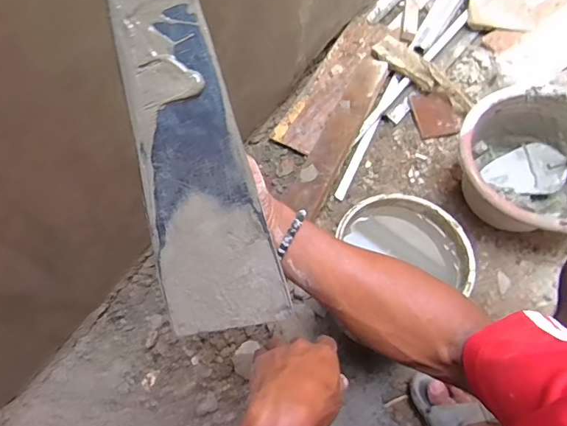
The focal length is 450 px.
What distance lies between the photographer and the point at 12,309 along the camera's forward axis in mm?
548

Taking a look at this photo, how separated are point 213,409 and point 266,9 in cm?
59.9

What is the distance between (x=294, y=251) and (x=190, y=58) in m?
0.202

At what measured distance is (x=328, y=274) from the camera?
1.428ft

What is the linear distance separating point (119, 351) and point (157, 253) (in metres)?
0.438

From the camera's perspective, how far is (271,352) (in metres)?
0.442

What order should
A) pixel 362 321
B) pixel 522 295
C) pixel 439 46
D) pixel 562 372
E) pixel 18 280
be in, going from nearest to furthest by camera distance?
pixel 562 372 < pixel 362 321 < pixel 18 280 < pixel 522 295 < pixel 439 46

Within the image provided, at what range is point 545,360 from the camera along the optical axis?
326 mm

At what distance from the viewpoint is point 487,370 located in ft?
1.197

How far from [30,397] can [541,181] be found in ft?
2.825

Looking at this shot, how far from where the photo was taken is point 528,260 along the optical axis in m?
0.791

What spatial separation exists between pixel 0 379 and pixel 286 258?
0.466 metres

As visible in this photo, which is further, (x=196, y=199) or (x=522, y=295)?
(x=522, y=295)

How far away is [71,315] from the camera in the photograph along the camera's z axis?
0.672m

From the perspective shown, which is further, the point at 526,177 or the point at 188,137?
the point at 526,177

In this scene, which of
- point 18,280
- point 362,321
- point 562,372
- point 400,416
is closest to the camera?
point 562,372

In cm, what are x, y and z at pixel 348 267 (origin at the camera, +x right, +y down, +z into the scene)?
(6.0, 5.0, 43.9)

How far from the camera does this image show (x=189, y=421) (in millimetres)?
688

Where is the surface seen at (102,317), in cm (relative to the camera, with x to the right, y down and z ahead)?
(-29.9, 17.0, 73.7)

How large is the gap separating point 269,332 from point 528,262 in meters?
0.449

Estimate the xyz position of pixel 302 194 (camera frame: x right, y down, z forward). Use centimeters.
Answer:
(3.1, -3.3, 79.4)

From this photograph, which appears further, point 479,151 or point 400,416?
point 479,151

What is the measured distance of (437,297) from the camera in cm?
43.5
